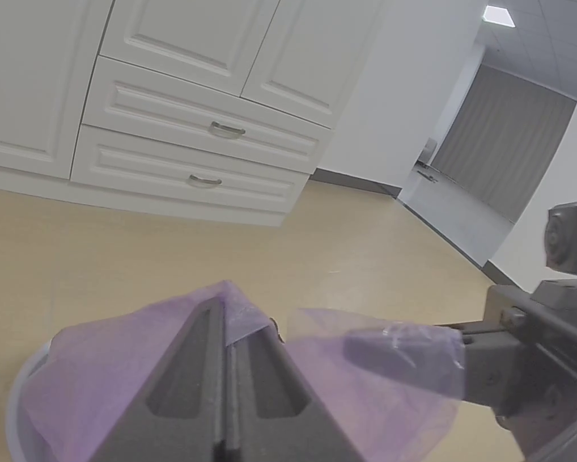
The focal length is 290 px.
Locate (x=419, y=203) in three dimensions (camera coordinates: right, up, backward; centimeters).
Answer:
(129.6, 22.3, -287.3)

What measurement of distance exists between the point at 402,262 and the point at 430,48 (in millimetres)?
1455

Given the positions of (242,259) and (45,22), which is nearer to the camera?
(45,22)

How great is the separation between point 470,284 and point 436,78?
56.86 inches

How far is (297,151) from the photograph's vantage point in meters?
0.98

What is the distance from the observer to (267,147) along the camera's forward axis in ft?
2.99

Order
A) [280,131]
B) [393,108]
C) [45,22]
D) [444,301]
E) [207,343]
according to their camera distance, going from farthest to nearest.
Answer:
[393,108] → [444,301] → [280,131] → [45,22] → [207,343]

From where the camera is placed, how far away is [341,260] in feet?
4.08

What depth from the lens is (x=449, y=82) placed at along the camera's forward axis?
207.3 centimetres

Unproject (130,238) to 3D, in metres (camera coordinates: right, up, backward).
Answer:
(-0.432, -0.037, -0.748)

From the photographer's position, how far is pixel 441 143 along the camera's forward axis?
18.081 feet

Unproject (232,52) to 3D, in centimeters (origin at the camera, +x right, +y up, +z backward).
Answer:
(-13.2, 45.7, -65.7)

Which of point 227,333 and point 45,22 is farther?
point 45,22

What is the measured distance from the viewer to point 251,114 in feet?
2.63

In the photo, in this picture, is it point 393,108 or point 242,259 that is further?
point 393,108

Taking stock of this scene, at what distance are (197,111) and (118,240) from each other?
0.42 m

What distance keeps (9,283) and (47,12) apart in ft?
1.97

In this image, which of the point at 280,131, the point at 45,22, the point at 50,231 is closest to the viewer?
the point at 45,22

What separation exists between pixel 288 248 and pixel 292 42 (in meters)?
0.71

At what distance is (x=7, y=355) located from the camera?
0.36 metres

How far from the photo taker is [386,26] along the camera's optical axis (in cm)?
144.5

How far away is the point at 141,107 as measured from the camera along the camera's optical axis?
63.0 centimetres

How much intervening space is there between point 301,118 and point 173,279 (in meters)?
0.62
